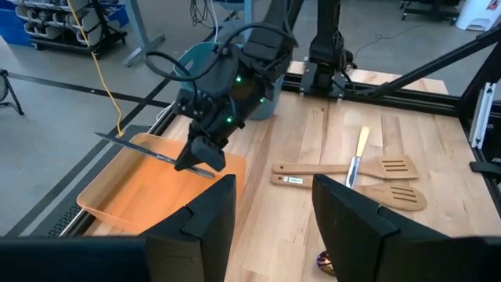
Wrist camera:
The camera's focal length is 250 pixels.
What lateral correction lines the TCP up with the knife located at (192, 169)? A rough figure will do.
left: 12 centimetres
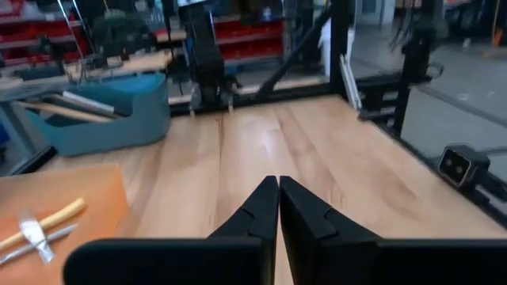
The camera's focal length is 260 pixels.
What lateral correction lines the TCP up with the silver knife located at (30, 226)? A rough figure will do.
left: 33 centimetres
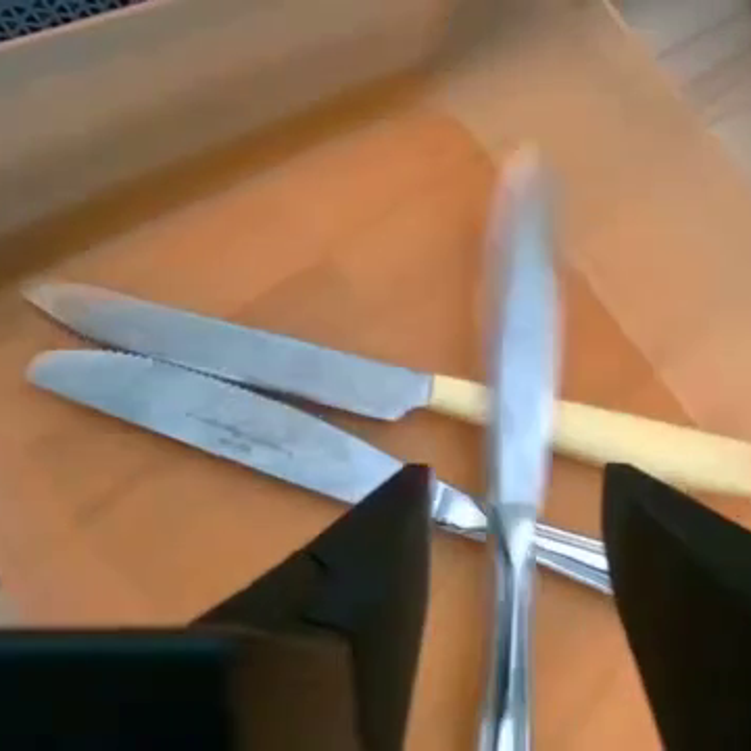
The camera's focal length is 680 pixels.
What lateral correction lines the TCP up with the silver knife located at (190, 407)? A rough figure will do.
left: 8 centimetres
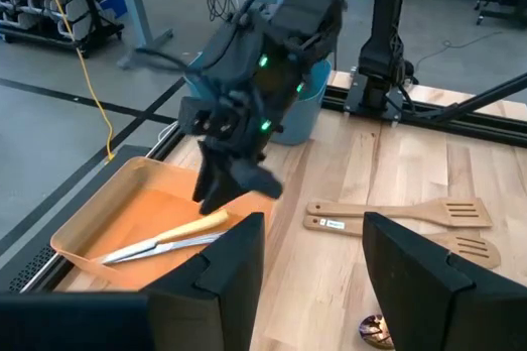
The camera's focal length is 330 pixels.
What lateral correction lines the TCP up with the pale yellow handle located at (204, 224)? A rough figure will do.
left: 14 centimetres
